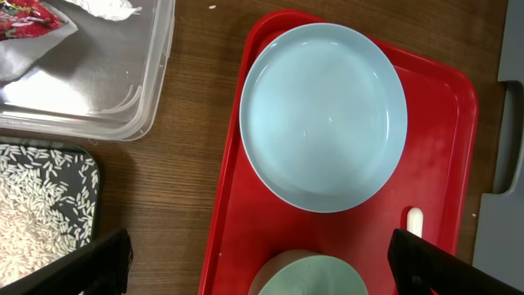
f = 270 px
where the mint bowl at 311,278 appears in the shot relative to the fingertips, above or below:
Below
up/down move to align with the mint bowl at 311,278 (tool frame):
16.8 centimetres down
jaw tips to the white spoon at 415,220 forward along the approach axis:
17.0 centimetres
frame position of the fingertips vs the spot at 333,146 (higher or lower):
Lower
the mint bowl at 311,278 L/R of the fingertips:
Right
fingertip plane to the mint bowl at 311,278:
11.6 centimetres
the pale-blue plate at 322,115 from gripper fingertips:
20.5 centimetres
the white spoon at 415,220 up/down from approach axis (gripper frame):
14.0 centimetres down
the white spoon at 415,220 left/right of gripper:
Right
